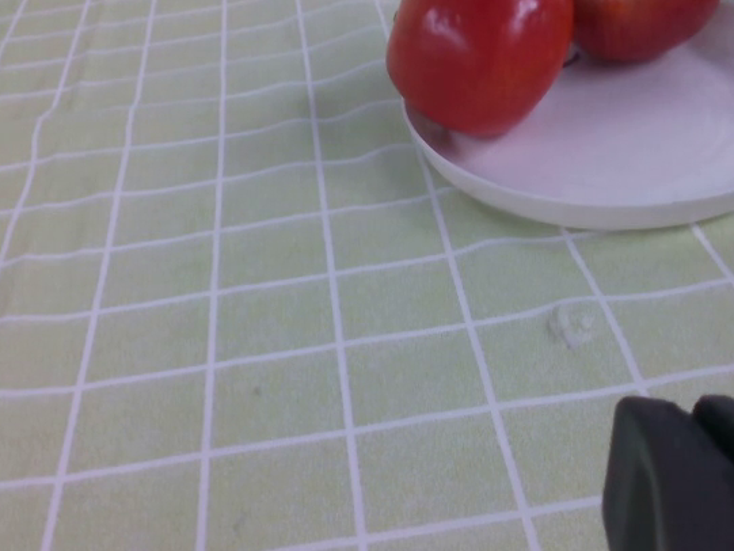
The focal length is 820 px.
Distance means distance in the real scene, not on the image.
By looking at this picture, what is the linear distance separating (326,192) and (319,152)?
1.33 inches

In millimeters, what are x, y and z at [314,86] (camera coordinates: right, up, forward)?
(-29, 104, 456)

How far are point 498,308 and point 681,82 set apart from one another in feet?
0.58

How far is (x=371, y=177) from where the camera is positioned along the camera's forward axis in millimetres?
383

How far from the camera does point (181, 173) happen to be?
407 mm

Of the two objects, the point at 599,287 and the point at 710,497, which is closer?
the point at 710,497

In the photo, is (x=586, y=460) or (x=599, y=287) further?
(x=599, y=287)

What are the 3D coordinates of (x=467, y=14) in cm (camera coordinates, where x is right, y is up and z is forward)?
(4.1, 10.6, 33.8)

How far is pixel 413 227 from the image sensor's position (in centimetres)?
35.1

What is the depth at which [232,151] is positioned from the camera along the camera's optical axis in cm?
41.6

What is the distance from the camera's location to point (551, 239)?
33.4 centimetres

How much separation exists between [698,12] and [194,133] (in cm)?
25.2

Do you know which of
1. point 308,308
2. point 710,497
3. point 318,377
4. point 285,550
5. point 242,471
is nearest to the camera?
point 710,497

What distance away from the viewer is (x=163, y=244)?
36.4 cm

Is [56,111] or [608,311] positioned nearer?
[608,311]

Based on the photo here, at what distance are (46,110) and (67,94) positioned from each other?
0.063 ft

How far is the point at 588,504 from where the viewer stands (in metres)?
0.24

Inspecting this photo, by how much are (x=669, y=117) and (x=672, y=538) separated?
13.52 inches

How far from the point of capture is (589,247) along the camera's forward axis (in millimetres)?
327

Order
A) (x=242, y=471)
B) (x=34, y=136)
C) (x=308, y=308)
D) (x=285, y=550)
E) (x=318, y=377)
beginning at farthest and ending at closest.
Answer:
1. (x=34, y=136)
2. (x=308, y=308)
3. (x=318, y=377)
4. (x=242, y=471)
5. (x=285, y=550)

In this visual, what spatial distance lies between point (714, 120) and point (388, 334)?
18.9cm

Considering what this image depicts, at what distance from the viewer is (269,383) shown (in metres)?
0.29

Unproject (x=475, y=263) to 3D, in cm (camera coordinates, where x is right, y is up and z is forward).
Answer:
(4.3, 0.5, 32.9)
